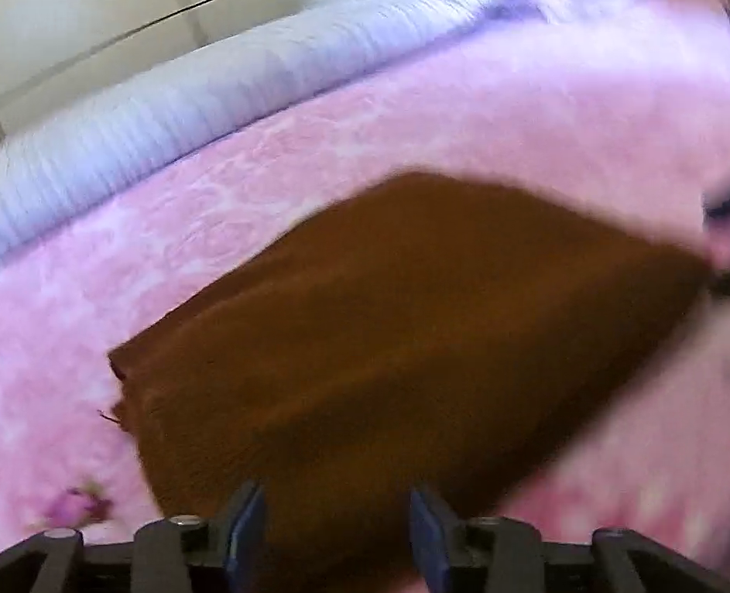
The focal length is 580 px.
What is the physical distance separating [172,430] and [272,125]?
66.6 cm

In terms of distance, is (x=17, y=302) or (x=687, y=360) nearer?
(x=687, y=360)

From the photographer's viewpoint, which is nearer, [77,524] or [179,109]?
[77,524]

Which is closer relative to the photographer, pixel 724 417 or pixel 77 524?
pixel 724 417

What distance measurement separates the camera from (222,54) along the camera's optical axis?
879 millimetres

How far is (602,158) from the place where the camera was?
0.433m

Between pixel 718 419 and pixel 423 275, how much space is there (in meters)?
0.169

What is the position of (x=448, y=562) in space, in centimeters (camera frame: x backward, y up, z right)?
(-8.9, -4.5, 1.5)

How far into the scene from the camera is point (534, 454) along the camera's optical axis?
8.13 inches

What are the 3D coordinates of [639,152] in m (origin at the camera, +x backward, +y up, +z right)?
(-0.422, 0.121, 0.223)

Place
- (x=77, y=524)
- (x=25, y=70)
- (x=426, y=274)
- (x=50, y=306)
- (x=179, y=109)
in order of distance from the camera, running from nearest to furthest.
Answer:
(x=77, y=524) < (x=426, y=274) < (x=50, y=306) < (x=179, y=109) < (x=25, y=70)

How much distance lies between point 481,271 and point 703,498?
165 mm

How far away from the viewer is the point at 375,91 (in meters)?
0.823

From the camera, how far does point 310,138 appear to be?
702 millimetres

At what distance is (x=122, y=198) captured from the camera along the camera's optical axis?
0.752 meters

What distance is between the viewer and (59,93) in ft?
5.381

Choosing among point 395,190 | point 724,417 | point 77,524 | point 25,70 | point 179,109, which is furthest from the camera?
point 25,70

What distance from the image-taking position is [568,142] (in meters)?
0.480

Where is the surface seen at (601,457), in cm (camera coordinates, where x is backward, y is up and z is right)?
(-19.8, -5.8, 9.0)

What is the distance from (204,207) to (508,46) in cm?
59.2

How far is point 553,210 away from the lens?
336mm

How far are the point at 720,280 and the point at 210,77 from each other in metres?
0.800

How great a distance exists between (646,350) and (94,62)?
6.358 ft
